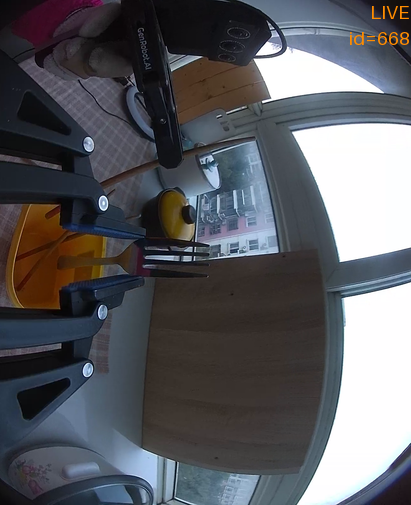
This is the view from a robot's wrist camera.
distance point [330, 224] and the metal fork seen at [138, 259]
~508 mm
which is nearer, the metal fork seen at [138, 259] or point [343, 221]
The metal fork seen at [138, 259]
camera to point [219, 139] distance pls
~778 mm
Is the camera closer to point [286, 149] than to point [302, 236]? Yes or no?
No
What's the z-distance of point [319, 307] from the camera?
~326 mm
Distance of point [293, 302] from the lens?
~356 mm
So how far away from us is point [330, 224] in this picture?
~415 mm
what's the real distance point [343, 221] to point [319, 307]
~268 mm
